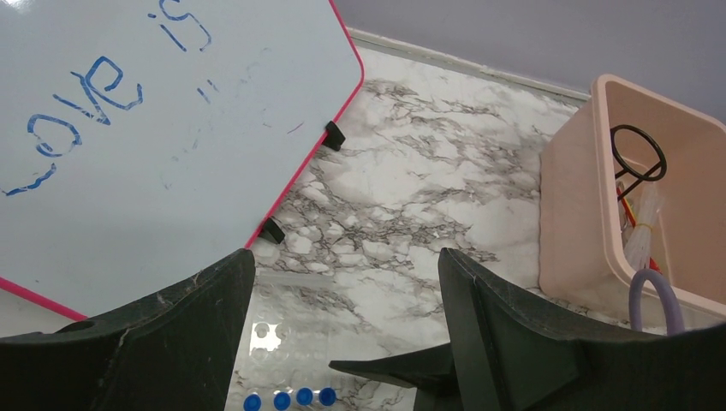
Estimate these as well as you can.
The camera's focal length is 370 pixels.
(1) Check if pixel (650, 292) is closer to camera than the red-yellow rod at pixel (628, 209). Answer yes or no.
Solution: Yes
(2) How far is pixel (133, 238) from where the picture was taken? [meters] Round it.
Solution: Around 0.30 m
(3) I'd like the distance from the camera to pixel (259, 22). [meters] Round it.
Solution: Around 0.37 m
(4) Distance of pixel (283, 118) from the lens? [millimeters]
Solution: Around 407 mm
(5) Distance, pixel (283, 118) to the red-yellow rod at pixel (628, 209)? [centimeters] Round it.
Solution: Around 50 cm
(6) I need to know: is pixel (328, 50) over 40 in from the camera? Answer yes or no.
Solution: No
